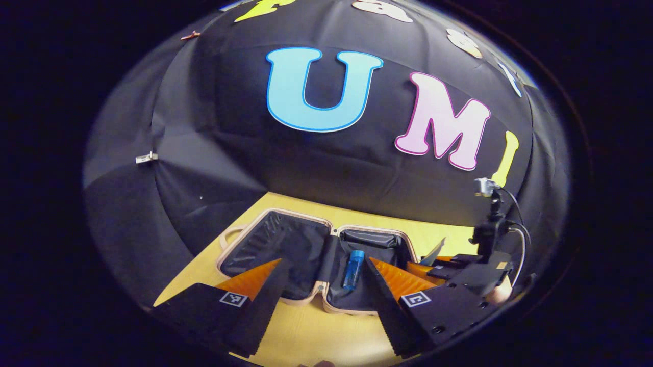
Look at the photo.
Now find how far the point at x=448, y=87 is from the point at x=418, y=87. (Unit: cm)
12.1
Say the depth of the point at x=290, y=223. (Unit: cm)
47.7
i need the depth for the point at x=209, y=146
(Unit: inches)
18.9
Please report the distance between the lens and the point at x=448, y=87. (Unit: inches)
12.1
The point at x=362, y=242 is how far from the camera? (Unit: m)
0.444
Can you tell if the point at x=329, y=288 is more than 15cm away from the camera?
yes
